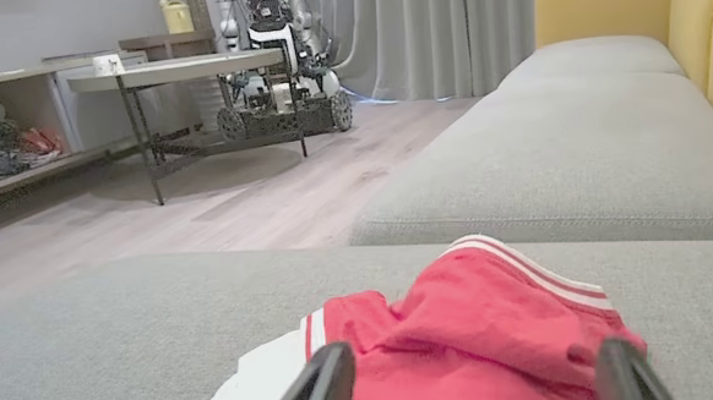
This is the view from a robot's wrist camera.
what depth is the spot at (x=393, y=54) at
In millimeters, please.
~4193 millimeters.
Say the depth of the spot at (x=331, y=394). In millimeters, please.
~97 millimeters.
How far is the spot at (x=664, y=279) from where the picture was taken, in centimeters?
~40.7 centimeters.
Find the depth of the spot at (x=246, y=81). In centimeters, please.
~342.4 centimeters.
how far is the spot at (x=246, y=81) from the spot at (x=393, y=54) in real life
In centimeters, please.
~116.5 centimeters.
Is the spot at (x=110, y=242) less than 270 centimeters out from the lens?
Yes.
